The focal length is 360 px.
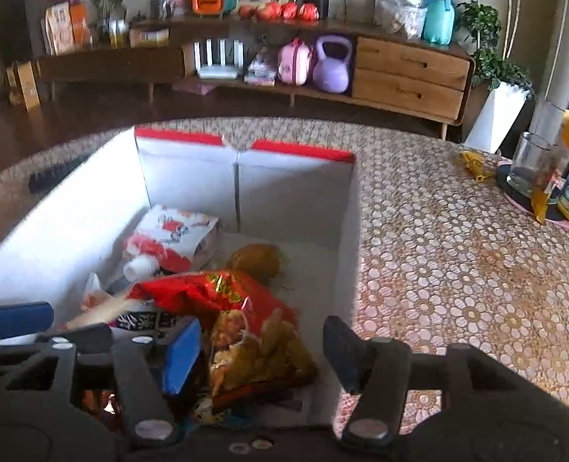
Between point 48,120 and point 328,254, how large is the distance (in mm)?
2051

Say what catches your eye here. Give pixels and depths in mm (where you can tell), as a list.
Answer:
- textured patterned tablecloth (490, 287): 318 mm
- wooden sideboard (411, 73): 1359 mm
- clear glass (530, 166)
- matt white cardboard box (75, 220): 248 mm

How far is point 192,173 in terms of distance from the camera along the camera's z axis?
31.7 centimetres

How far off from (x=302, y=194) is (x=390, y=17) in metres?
1.392

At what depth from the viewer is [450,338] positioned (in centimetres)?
27.4

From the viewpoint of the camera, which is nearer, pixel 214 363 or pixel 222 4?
pixel 214 363

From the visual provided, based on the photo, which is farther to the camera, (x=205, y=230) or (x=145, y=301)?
(x=205, y=230)

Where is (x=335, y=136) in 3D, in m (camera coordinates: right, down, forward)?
(0.077, -0.142, 0.531)

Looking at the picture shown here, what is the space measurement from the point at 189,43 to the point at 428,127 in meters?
1.216

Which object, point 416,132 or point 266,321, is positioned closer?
point 266,321

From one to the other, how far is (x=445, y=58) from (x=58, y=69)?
6.901ft

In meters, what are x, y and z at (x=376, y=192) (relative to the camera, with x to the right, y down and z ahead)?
(0.110, -0.047, 0.428)

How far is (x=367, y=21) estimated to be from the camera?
154.4cm

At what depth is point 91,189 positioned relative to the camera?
0.860 ft

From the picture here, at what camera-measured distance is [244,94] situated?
183.1 cm

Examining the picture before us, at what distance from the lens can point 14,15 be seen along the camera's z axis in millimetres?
1529

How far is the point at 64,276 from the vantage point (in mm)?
241

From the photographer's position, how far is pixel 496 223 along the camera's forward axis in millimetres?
394
